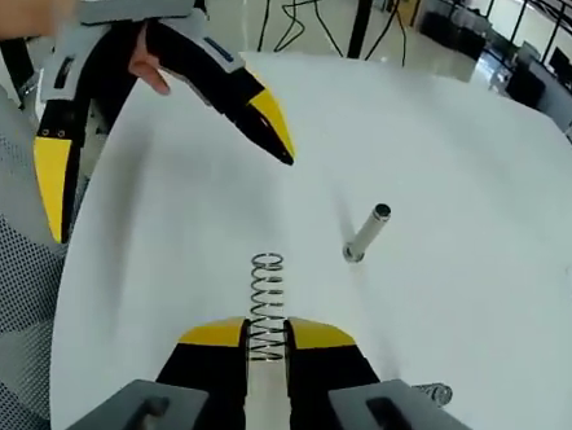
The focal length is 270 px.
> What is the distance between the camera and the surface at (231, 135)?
28.4 cm
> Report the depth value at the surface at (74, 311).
14.7 cm
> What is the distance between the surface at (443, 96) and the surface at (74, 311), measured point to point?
67.0 cm
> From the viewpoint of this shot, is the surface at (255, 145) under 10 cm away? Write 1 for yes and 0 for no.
0
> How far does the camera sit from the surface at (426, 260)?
22.3 cm
